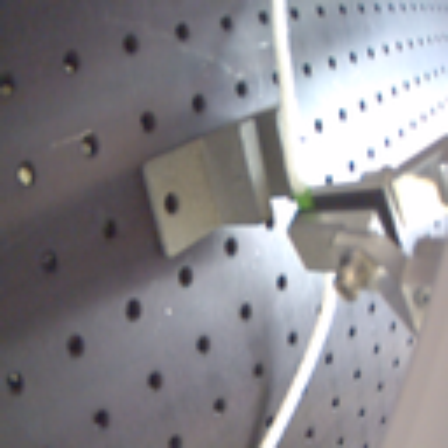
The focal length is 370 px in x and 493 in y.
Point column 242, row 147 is 2.7 cm above the tabletop.
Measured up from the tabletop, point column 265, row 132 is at 1.9 cm.
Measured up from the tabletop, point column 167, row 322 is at 0.0 cm.
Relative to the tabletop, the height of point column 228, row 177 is 1.6 cm.
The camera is 13.1 cm above the tabletop.
